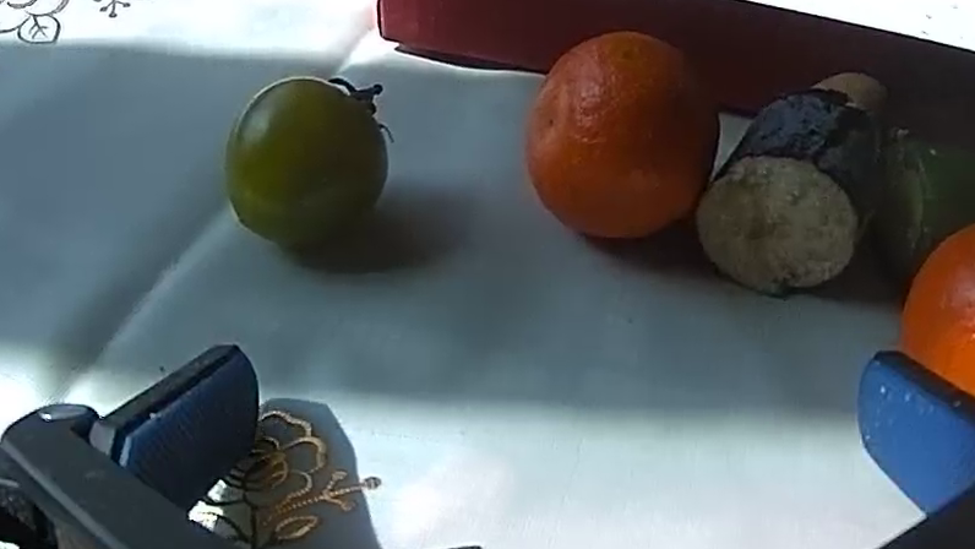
**Question:** Which side should I shove the dark cut cylinder located at x=793, y=197 from, left or right, so it slides out of the frame across the closer side edge?
A. right
B. left
**Answer:** B

**Question:** To check whether a tray fits between them, you run a ruler from the orange located at x=622, y=131 toward the green tomato located at x=303, y=153. Which way in the picture does it point, right or left?
A. right
B. left
**Answer:** B

**Question:** Panning which way, left or right, would be sensible if you want the dark cut cylinder located at x=793, y=197 centred in the shot?
A. left
B. right
**Answer:** B

**Question:** If a cover slid in from the right edge of the image, would the orange located at x=622, y=131 be hidden after or before the green tomato located at x=303, y=153?
A. after
B. before
**Answer:** B

